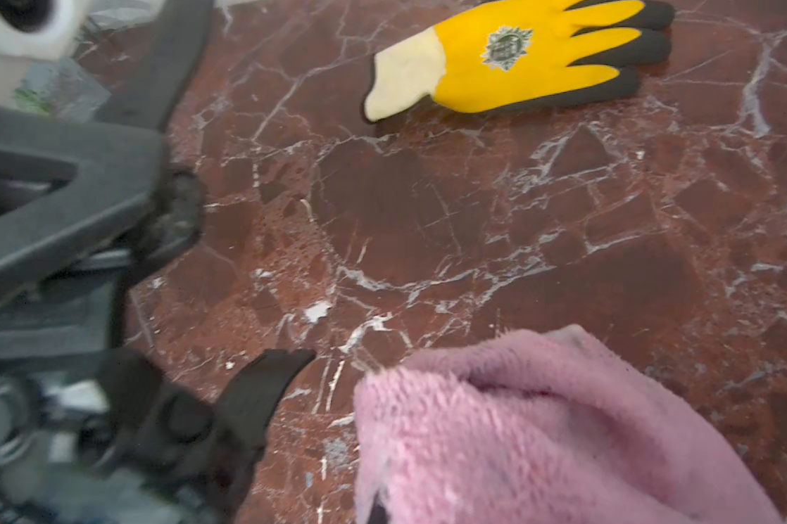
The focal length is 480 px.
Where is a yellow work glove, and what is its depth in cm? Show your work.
Position in the image: (544, 46)
Edge pixels: (382, 50), (665, 28)
Apparent size = sqrt((665 - 382)^2 + (50 - 28)^2) = 284 px
Actual size: about 22.8 cm
Distance = focal length * actual size / apparent size = 480 * 22.8 / 284 = 38.5 cm
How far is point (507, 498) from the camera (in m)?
0.077
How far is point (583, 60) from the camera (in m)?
0.354
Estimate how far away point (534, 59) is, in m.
0.365
